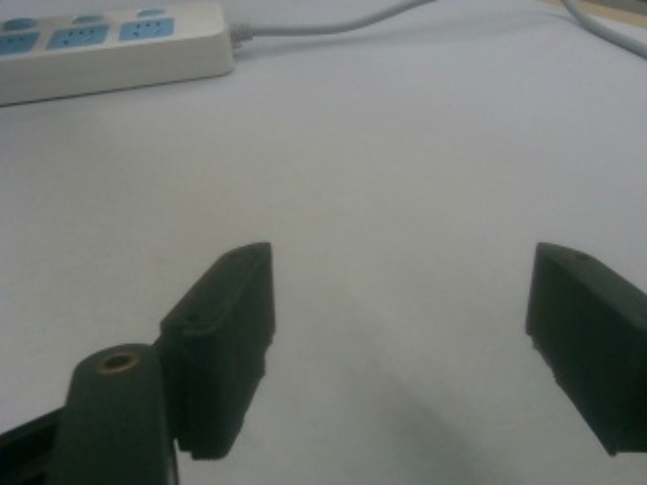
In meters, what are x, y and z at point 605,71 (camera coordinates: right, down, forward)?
(0.192, -0.117, 0.281)

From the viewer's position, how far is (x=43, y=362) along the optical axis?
166 mm

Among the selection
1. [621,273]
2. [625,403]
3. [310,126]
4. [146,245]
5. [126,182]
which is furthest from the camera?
[310,126]

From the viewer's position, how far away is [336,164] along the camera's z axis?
232 millimetres

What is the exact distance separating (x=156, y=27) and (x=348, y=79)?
0.128m

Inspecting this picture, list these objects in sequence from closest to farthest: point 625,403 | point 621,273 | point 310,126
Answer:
point 625,403
point 621,273
point 310,126

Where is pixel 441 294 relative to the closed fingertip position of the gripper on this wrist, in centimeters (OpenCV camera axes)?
(2.8, 1.4, 6.1)

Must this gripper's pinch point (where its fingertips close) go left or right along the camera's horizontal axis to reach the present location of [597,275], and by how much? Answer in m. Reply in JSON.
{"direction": "right", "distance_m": 0.033}

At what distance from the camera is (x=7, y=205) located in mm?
228

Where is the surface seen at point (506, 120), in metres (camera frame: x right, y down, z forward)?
(0.108, -0.072, 0.250)

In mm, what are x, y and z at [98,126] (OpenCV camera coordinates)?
(-132, -69, 271)

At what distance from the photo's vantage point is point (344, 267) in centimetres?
18.5

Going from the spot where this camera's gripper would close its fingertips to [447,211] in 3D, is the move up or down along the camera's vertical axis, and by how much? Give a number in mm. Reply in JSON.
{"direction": "up", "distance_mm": 21}

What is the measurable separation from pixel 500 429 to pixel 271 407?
0.245ft

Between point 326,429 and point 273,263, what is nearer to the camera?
point 326,429

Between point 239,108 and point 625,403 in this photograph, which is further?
point 239,108

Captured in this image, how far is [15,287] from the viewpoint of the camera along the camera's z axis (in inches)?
7.52

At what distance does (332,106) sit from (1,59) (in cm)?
19.7

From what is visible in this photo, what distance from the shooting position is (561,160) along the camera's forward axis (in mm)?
222

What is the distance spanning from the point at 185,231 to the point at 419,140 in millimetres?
132

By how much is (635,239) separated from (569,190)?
0.125 feet

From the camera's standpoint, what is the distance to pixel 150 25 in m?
0.295

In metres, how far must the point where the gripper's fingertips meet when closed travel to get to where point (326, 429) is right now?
0.064

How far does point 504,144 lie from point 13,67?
0.961ft

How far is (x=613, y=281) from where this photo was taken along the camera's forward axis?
2.99 inches

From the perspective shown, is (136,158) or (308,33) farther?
(308,33)

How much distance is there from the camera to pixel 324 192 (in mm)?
217
